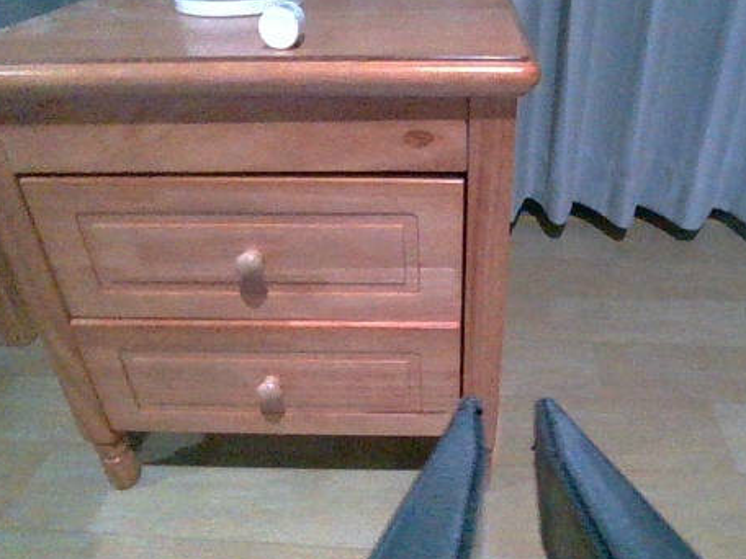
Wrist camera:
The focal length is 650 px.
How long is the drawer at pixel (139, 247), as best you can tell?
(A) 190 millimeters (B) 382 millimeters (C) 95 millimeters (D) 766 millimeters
B
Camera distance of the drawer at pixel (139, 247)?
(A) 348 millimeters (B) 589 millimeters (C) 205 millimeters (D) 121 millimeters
B
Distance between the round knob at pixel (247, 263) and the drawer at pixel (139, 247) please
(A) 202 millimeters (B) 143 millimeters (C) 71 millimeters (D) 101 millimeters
D
